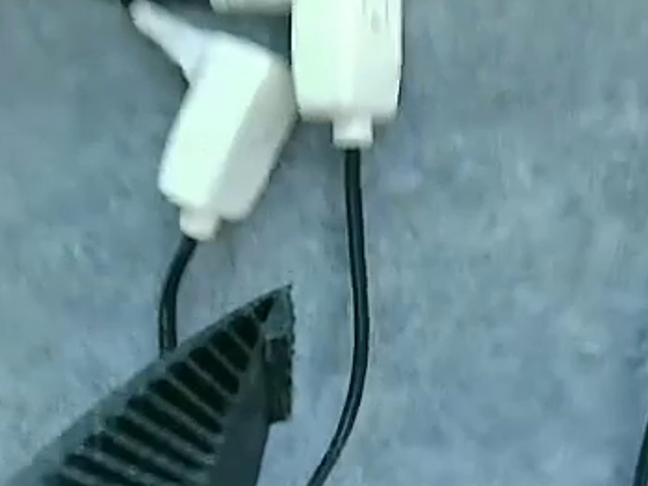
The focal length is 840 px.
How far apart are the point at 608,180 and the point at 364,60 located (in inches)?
3.13

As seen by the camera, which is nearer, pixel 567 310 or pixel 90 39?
pixel 567 310

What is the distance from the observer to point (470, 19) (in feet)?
0.89

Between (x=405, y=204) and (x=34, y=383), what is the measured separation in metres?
0.15

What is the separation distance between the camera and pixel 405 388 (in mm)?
259

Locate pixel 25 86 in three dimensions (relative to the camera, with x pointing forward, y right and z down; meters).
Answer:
(0.338, -0.121, -0.063)

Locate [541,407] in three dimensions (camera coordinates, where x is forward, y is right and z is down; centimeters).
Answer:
(24.2, 6.2, 4.7)

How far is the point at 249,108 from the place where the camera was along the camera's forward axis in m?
0.25

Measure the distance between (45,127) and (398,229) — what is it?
15.4cm

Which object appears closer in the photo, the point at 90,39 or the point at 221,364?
the point at 221,364

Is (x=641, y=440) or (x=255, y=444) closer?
(x=255, y=444)

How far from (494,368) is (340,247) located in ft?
0.20

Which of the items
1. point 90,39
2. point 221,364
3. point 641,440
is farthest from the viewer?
point 90,39

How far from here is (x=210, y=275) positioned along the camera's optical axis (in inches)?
11.49

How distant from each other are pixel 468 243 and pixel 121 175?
135 mm

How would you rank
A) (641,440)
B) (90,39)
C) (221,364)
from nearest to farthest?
(221,364), (641,440), (90,39)

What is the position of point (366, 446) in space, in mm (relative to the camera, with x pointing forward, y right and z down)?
(260, 13, 62)

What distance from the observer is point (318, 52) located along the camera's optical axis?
242 millimetres

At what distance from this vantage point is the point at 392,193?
271 mm

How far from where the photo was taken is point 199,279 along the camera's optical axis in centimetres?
29.4

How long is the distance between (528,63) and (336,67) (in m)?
0.07

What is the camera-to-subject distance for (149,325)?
0.30m

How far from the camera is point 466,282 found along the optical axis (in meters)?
0.26
